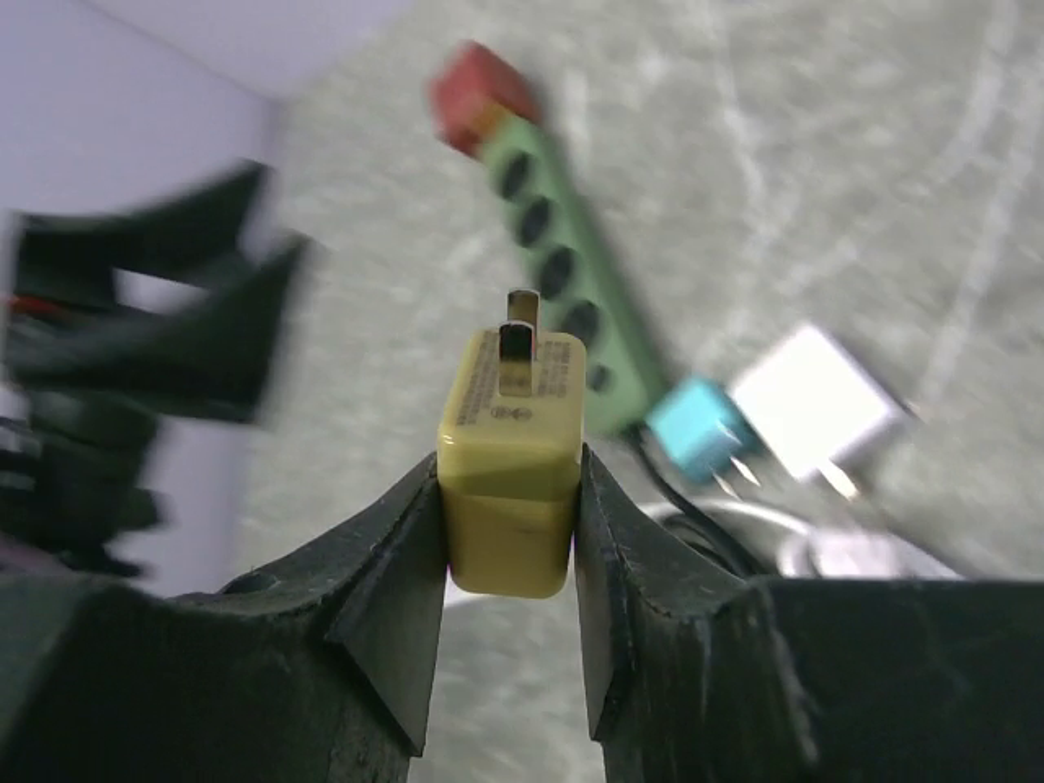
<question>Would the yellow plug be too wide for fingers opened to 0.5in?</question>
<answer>Yes.</answer>
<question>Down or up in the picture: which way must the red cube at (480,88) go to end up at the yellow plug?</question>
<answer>Down.</answer>
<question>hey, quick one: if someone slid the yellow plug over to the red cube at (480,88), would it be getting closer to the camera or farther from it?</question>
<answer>Farther.</answer>
